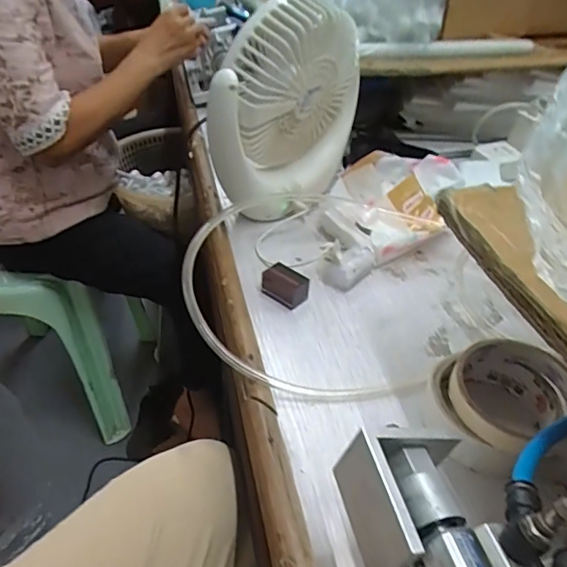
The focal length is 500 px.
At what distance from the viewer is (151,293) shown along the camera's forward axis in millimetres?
881

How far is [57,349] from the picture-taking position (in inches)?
56.13

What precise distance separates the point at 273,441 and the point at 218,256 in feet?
0.757

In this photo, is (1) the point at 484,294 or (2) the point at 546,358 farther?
(1) the point at 484,294

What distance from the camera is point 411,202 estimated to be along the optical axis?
51.7 centimetres

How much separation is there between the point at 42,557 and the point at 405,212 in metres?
0.431

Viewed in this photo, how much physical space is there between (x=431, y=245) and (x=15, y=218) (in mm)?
624

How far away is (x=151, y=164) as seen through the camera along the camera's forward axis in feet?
3.574

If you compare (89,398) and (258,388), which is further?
(89,398)

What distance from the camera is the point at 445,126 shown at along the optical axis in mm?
774

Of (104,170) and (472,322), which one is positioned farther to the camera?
(104,170)

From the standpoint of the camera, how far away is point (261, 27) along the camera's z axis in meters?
0.439

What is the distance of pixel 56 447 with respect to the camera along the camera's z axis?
110.5 cm

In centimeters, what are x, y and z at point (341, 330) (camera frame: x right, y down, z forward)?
(5.0, 4.0, 43.1)

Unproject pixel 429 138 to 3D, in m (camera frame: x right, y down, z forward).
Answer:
(0.220, -0.219, 0.756)

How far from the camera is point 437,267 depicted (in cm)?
50.2

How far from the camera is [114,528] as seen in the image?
0.357 metres

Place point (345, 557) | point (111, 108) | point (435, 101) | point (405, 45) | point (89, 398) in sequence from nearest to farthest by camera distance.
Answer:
point (345, 557) → point (405, 45) → point (111, 108) → point (435, 101) → point (89, 398)

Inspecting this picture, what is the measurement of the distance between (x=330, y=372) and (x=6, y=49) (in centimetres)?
57.4

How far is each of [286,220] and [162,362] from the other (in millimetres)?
891

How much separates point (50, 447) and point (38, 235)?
1.797ft

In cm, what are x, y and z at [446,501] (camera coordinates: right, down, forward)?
(7.5, 10.0, 23.1)

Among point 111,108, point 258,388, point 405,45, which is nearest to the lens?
point 258,388
